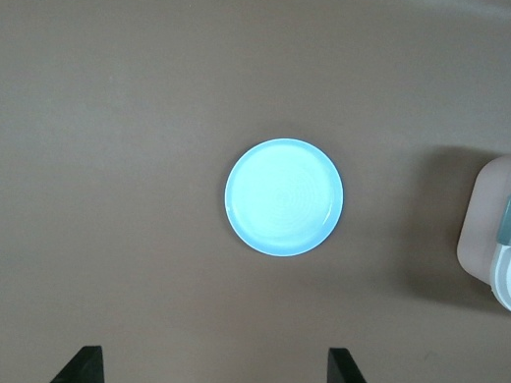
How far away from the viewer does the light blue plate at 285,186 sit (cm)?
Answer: About 60.9 cm
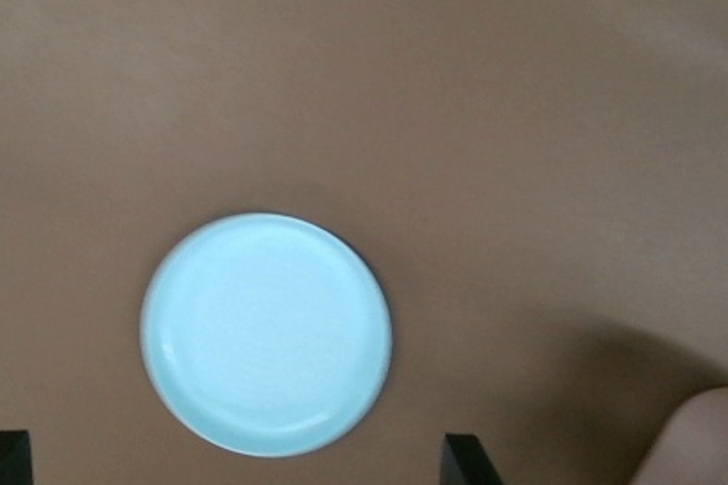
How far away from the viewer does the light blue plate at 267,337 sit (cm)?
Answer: About 53.5 cm
